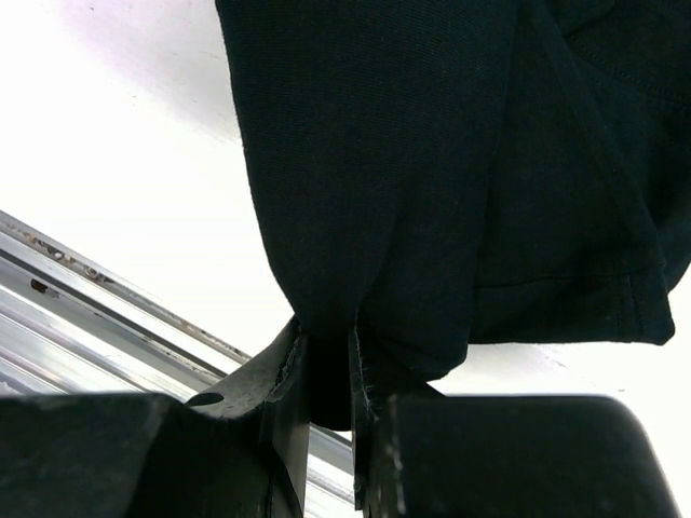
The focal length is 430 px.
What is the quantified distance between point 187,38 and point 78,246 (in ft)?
0.391

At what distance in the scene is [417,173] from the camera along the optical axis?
0.133m

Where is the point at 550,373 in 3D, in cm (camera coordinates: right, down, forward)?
(9.5, 5.3, 19.9)

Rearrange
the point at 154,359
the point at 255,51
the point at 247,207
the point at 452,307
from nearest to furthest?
the point at 255,51 → the point at 452,307 → the point at 247,207 → the point at 154,359

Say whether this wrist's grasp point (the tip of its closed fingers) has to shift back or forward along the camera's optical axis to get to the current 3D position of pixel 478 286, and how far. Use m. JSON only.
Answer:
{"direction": "forward", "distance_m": 0.029}

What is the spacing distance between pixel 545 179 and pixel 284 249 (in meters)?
0.100

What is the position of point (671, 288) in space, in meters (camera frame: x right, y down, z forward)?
(0.132, 0.011, 0.172)

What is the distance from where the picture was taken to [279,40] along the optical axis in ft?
0.353

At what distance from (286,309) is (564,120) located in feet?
0.469

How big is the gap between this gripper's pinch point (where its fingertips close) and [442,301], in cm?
4.2

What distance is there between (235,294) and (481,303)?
4.58 inches

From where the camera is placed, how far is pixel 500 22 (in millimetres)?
126

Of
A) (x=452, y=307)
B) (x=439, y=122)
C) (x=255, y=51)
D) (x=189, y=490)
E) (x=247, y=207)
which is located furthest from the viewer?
(x=247, y=207)

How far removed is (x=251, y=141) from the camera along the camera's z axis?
0.378 ft

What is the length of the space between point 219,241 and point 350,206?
0.099 meters

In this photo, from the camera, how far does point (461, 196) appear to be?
14.6cm

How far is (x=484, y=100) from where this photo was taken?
13.5 cm

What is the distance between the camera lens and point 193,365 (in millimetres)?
231

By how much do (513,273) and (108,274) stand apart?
0.198m

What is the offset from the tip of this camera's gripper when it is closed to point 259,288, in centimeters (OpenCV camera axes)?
(-3.8, -0.6, 6.0)

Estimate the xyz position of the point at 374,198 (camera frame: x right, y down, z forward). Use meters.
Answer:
(0.008, -0.020, 0.130)

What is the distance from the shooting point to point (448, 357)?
17.2cm

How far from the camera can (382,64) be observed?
11.5 cm

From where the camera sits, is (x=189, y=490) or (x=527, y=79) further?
(x=527, y=79)

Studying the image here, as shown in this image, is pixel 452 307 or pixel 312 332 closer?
pixel 312 332

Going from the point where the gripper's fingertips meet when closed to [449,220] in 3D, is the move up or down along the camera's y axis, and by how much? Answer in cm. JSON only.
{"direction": "up", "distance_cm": 3.3}

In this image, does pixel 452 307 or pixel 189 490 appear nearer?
pixel 189 490
